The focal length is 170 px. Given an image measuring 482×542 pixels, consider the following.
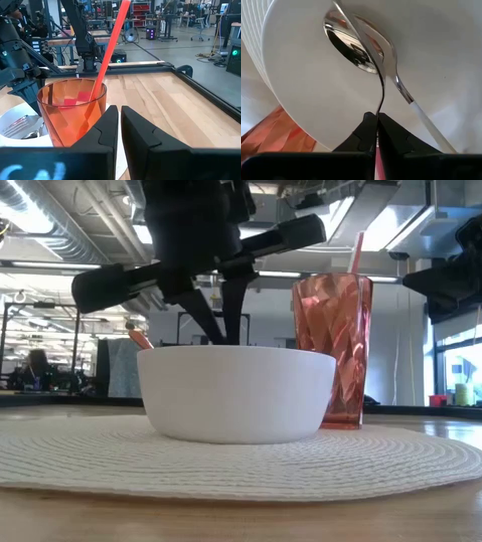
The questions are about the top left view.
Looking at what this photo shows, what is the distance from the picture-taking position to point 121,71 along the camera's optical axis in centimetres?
76.0

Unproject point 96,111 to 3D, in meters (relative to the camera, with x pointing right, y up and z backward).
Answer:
(-0.027, -0.024, -0.189)

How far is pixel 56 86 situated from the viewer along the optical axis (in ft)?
0.733

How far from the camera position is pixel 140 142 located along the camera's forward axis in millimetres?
69

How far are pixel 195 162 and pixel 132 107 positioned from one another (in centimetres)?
44.9

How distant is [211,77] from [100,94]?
310.9cm

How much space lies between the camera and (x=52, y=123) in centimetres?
17.7

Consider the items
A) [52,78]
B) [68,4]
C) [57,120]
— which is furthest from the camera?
[52,78]

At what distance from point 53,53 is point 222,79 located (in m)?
2.588

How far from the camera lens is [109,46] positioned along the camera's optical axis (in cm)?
15.1

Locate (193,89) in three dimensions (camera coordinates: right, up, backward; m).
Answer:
(0.248, 0.003, -0.601)

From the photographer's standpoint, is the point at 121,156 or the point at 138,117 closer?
the point at 138,117

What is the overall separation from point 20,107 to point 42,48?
1.774 meters

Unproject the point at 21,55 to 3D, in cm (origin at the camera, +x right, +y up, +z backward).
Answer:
(-17.7, 6.2, -28.1)

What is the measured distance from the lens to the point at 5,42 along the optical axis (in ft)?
0.880

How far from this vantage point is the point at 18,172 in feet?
0.115

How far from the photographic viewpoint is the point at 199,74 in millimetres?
3038

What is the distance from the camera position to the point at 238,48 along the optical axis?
2.975 meters

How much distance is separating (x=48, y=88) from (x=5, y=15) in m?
0.183

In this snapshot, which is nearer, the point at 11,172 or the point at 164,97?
the point at 11,172

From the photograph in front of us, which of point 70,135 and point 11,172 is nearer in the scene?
point 11,172

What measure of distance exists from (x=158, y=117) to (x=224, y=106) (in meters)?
0.187

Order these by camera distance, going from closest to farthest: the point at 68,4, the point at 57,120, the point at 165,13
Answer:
the point at 57,120, the point at 68,4, the point at 165,13
